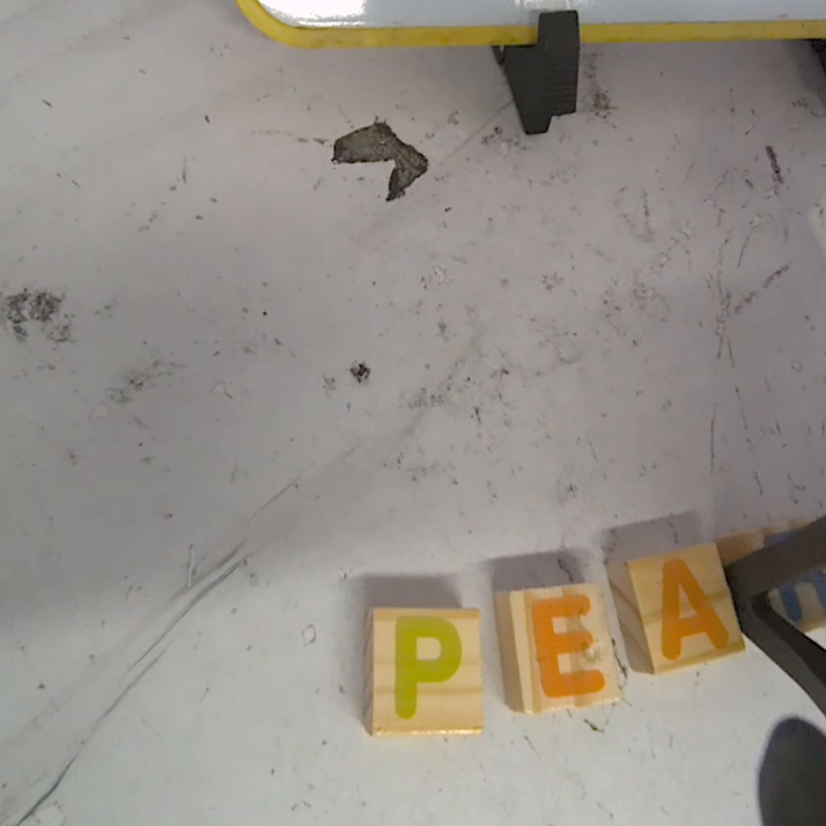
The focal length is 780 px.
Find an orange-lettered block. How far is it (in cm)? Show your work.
Position in the image: (554, 625)
Edges: (501, 655), (611, 642)
Apparent size = √((611 − 501)² + (655 − 642)²) = 111 px
True size ≈ 3.2 cm
Depth = focal length × true size ÷ apparent size = 780 × 3.2 ÷ 111 = 22.5 cm
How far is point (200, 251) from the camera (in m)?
0.246
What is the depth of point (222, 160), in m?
0.258
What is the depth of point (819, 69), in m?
0.320
